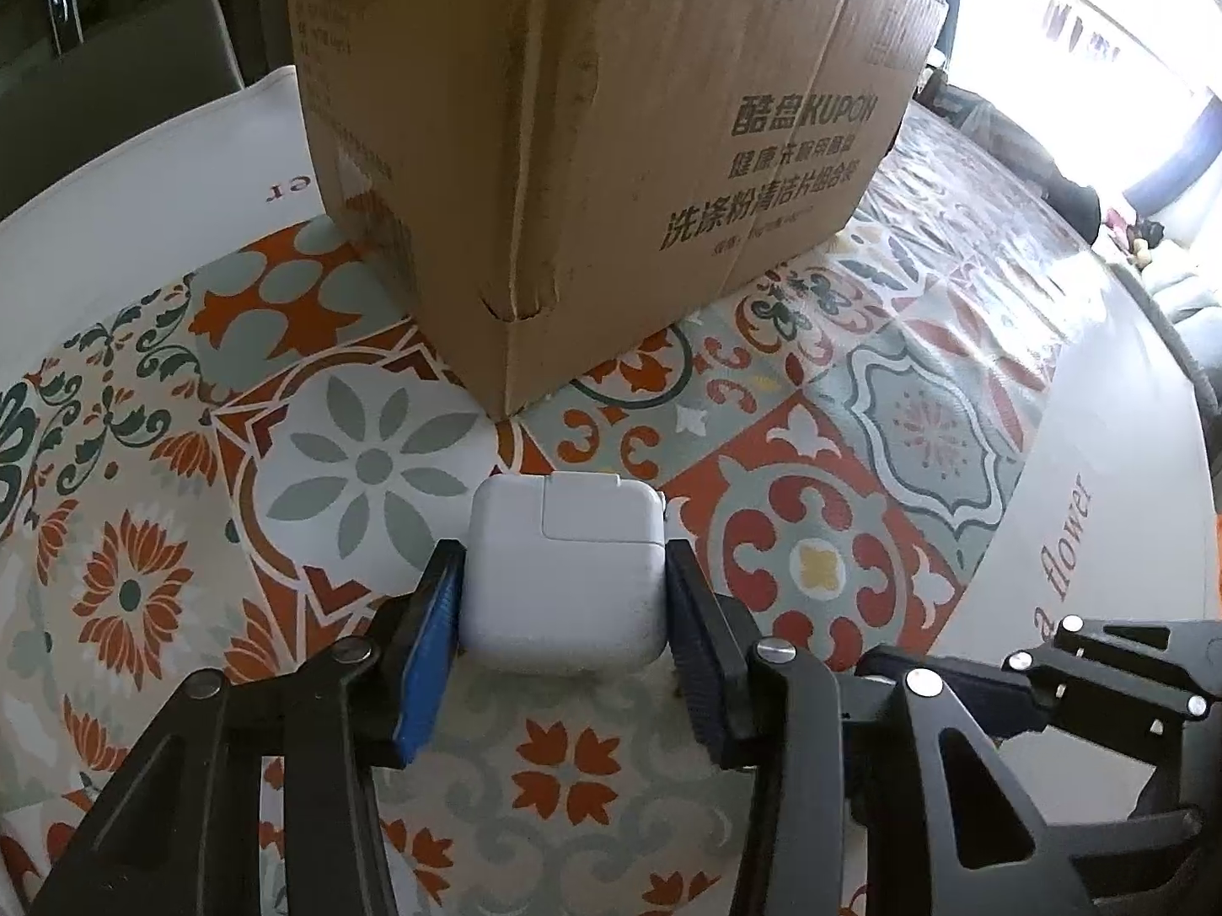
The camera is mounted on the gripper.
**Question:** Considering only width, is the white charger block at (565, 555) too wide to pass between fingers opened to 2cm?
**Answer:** yes

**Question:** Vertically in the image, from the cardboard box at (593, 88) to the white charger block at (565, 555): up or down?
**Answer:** down

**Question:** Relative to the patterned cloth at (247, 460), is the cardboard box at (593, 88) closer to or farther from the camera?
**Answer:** closer

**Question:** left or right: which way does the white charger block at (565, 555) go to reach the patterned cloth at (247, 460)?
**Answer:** left

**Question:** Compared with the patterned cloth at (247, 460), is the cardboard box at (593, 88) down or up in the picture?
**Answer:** up

